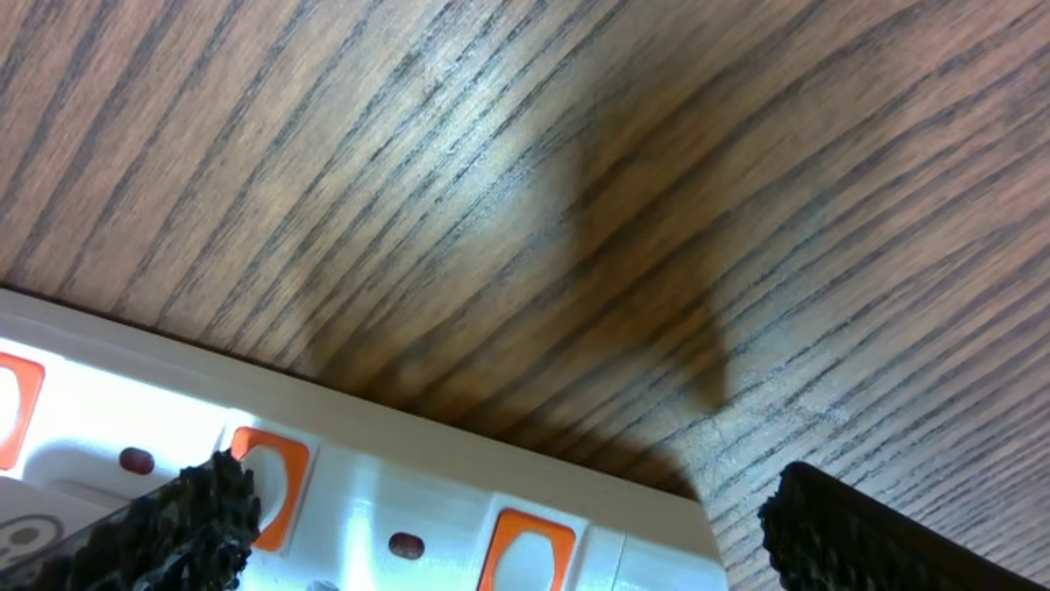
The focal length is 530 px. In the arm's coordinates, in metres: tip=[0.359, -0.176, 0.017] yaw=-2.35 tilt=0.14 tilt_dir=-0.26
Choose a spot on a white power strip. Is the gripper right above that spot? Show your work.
White power strip: pixel (420, 508)
Where the gripper would land: (527, 420)
Gap right in the image ~ -0.018 m
Gap up in the image ~ -0.007 m
Image right, in the arm's axes = (cos(yaw), sin(yaw)) = (cos(-2.35), sin(-2.35)) = (-0.703, -0.711)
Image up, in the arm's axes = (-sin(yaw), cos(yaw)) = (0.711, -0.703)
Move = gap right * image right + gap up * image up = -0.018 * (-0.703, -0.711) + (-0.007) * (0.711, -0.703) = (0.008, 0.018) m
Target = tip + move = (0.359, -0.176) + (0.008, 0.018) = (0.367, -0.158) m
Length of the move = sqrt(0.008**2 + 0.018**2) = 0.01970 m
Lined up (within 0.02 m)? 0.01970 < 0.02, so yes
